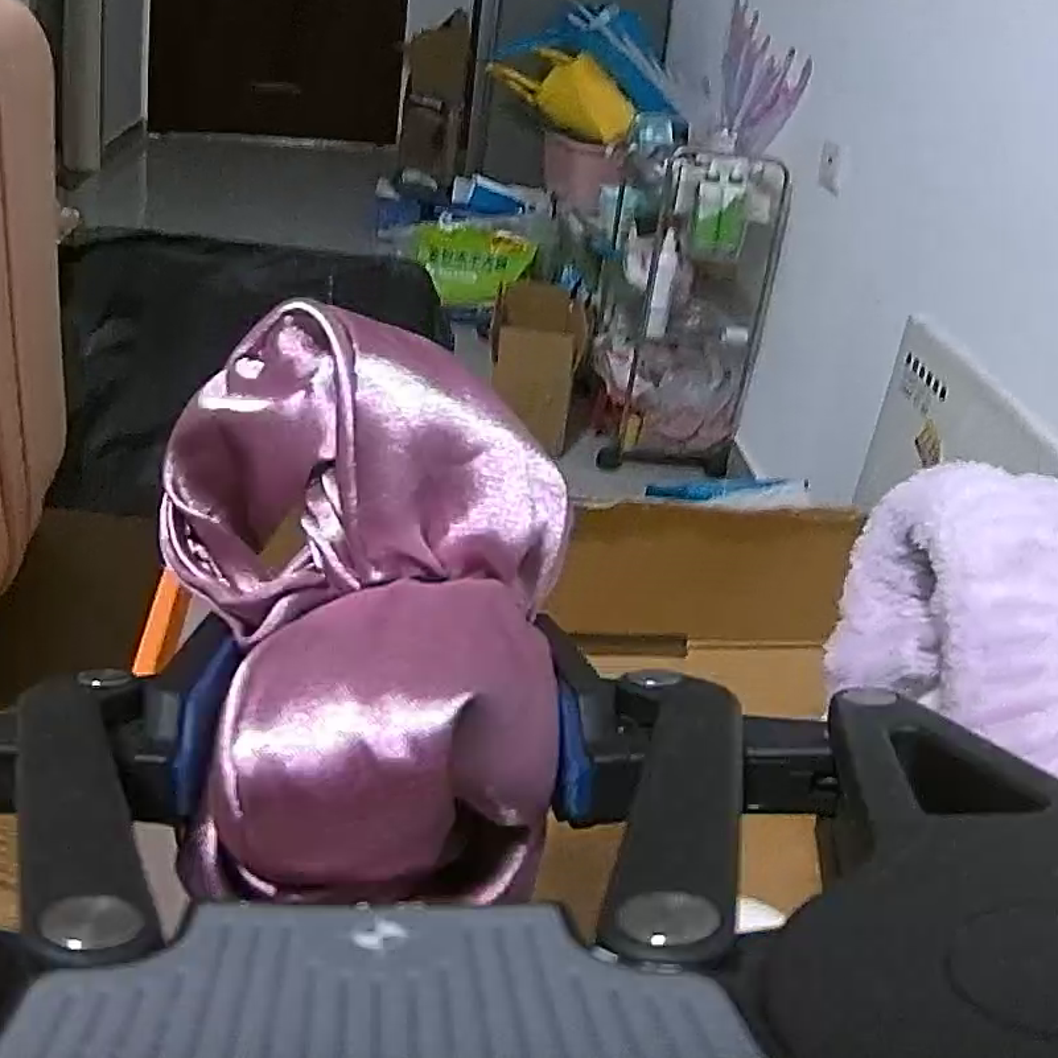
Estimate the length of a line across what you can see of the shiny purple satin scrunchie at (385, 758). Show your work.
Physical size ≈ 4.6 cm
Edges: (206, 598), (535, 610)
Size in pixels = √((535 − 206)² + (610 − 598)²) = 329 px
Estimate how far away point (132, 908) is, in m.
0.062
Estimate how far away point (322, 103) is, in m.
4.540
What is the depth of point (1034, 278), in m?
1.009
